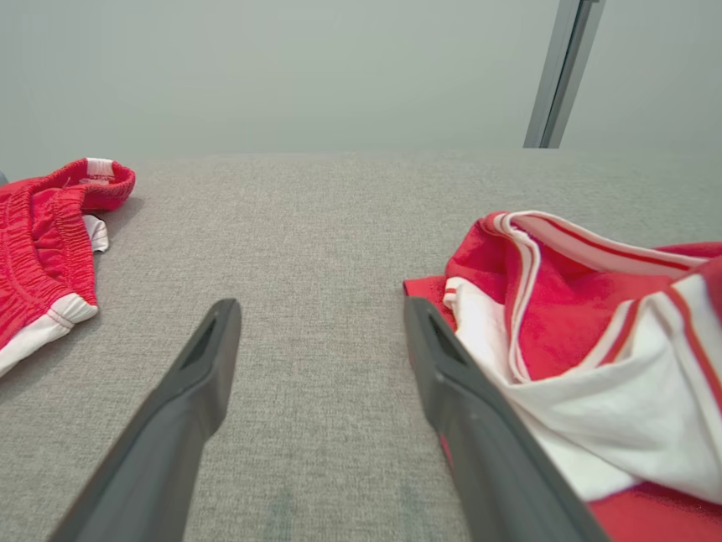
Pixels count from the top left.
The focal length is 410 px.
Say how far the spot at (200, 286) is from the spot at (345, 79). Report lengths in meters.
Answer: Estimated: 0.512 metres.
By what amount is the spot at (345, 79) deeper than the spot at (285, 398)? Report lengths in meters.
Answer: 0.462 metres more distance.
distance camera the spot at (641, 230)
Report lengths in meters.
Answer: Estimated at 0.283 metres.
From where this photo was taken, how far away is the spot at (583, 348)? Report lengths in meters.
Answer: That's 0.166 metres.
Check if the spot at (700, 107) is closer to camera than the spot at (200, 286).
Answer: nope
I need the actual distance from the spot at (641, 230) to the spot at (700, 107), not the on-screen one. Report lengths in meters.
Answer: Just about 0.591 metres.
